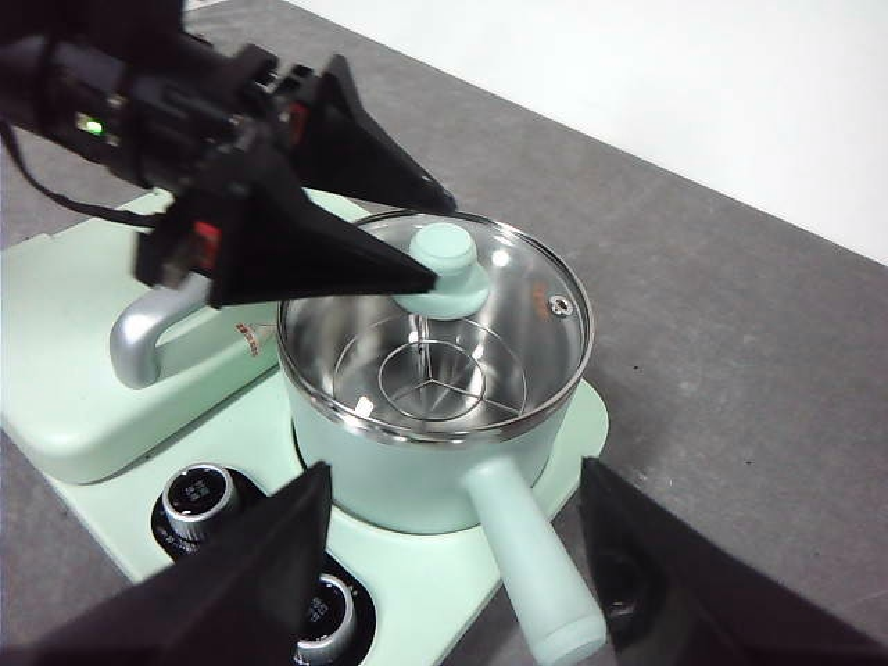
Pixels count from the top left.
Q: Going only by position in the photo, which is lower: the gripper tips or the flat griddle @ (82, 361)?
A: the gripper tips
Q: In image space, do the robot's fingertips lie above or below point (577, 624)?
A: above
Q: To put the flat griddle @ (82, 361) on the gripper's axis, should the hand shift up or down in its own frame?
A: down
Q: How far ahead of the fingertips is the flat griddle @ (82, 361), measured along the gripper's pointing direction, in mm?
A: 207 millimeters
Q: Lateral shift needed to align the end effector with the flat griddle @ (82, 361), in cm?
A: 20 centimeters to the left
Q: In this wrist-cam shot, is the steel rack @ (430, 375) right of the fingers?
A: no
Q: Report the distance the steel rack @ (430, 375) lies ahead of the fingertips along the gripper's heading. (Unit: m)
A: 0.22 meters
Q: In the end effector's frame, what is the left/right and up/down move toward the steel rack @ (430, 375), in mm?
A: 14 millimeters to the left, 80 millimeters down
